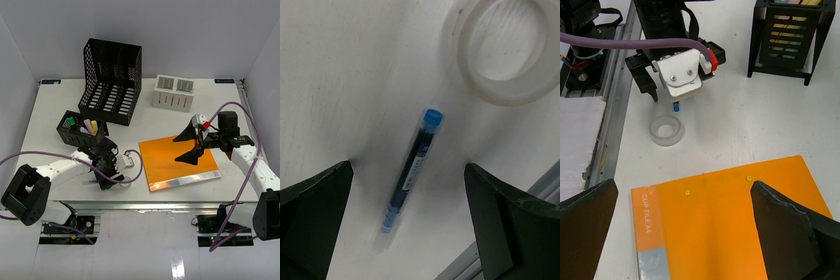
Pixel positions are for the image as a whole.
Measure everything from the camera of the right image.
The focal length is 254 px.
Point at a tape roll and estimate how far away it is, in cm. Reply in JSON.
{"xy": [666, 138], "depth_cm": 39.0}
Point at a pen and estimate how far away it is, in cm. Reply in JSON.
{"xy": [676, 107], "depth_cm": 43.5}
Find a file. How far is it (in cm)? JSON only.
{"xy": [733, 239], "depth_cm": 30.9}
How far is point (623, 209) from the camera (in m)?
0.352
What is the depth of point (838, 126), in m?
0.393
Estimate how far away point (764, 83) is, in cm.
45.4
